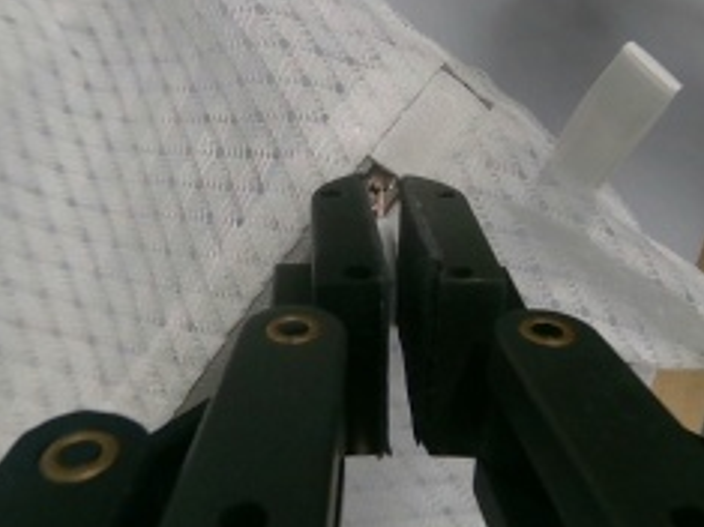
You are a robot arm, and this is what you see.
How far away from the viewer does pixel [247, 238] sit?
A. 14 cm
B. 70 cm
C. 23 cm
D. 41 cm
A
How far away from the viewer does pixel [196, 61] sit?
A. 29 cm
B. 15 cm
B
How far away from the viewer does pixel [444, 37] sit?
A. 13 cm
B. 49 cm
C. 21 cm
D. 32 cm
C
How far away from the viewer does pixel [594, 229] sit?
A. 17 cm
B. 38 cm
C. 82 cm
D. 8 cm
A
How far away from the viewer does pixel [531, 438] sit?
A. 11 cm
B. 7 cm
B
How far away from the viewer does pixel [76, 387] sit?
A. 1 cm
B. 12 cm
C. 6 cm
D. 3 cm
B
